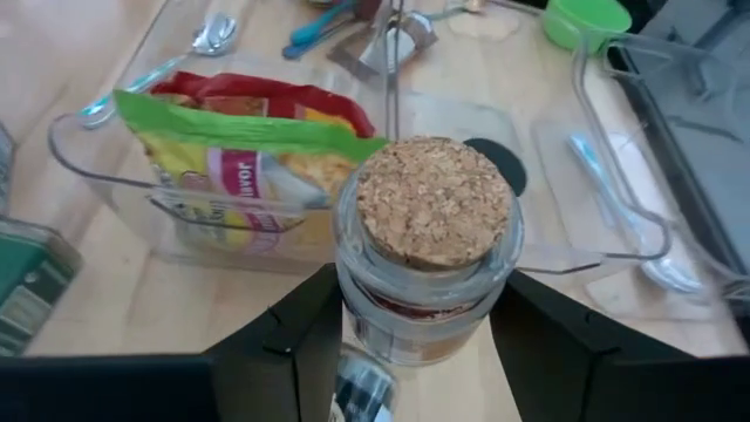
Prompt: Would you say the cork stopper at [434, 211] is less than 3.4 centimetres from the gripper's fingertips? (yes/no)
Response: no

